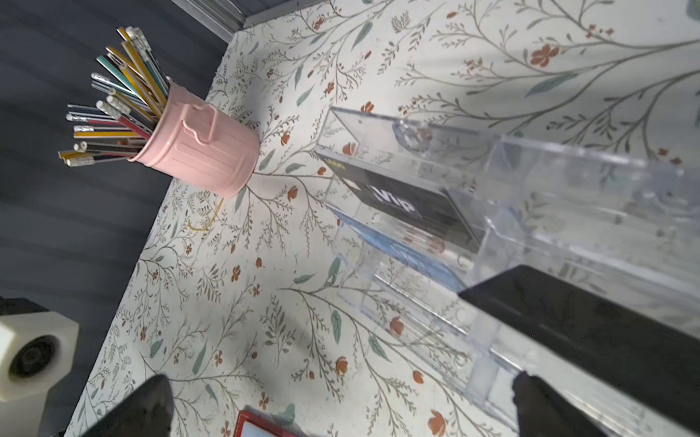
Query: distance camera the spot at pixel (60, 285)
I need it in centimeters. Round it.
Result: 55 cm
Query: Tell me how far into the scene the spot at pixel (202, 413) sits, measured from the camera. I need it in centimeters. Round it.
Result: 35 cm
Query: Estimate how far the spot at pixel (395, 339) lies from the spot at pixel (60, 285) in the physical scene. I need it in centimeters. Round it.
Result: 58 cm
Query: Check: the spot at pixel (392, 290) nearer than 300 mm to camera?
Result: Yes
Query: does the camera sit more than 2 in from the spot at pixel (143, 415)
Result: Yes
